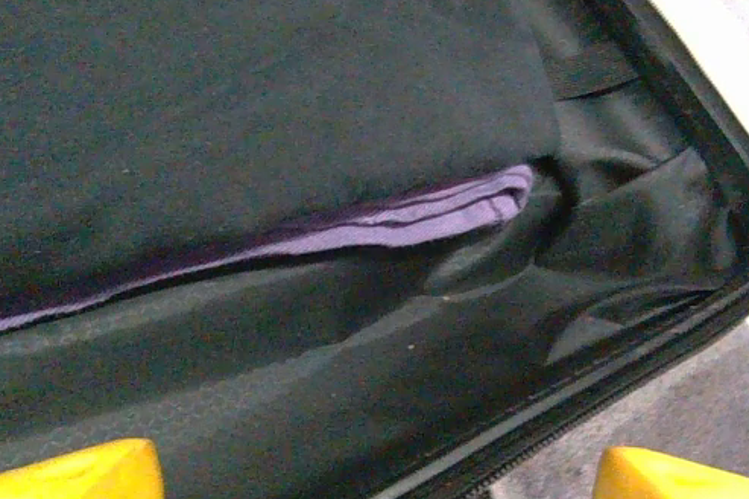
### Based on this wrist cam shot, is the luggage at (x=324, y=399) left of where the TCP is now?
Yep

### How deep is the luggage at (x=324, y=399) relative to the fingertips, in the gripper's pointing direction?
About 10.7 centimetres, forward only.

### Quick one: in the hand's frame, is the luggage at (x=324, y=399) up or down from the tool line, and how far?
It's 7.3 centimetres down in the gripper's frame.

